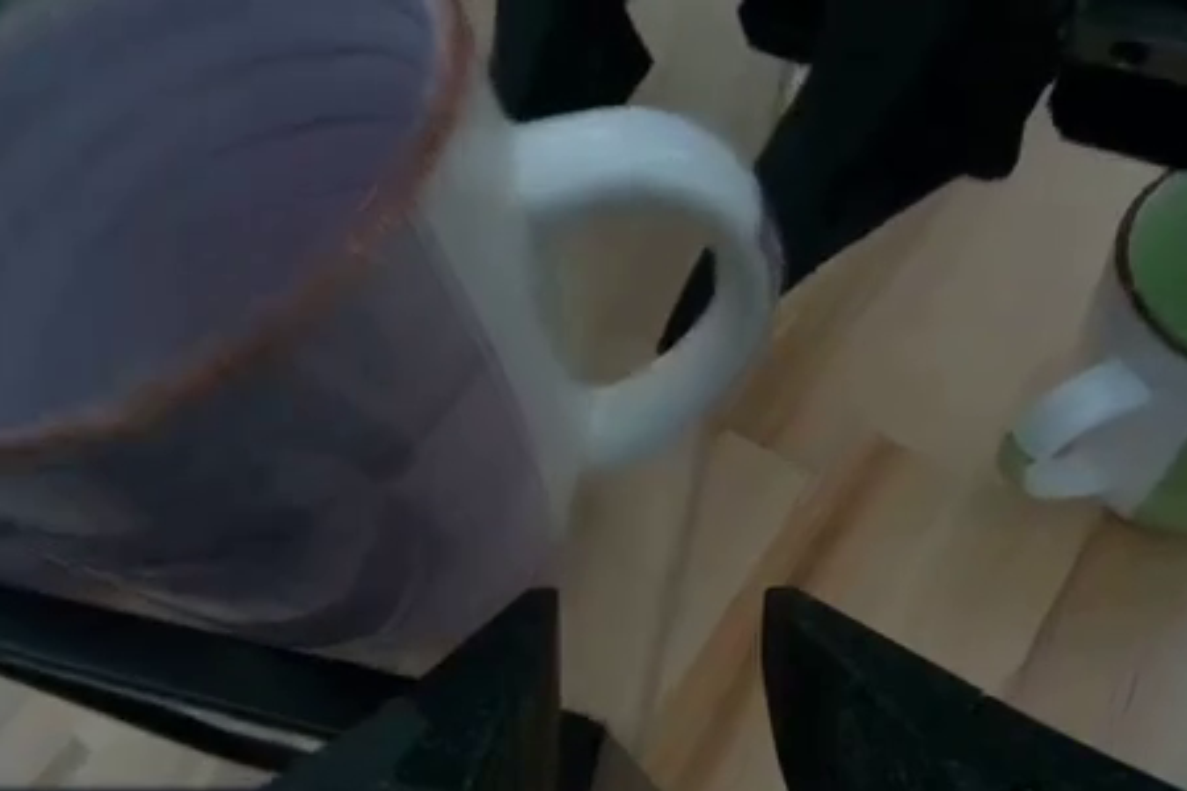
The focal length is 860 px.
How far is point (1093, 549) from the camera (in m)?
0.29
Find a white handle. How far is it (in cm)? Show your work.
Position in the image: (1106, 394)
Edge pixels: (1026, 491), (1138, 379)
Span in pixels = √((1138 - 1026)² + (491 - 379)²) = 158 px
Real span ≈ 4.4 cm
Depth = focal length × real span / span in pixels = 860 × 4.4 / 158 = 23.9 cm
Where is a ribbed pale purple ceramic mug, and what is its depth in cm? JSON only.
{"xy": [193, 133], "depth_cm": 11.8}
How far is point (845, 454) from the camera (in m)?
0.33
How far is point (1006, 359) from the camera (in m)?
0.33
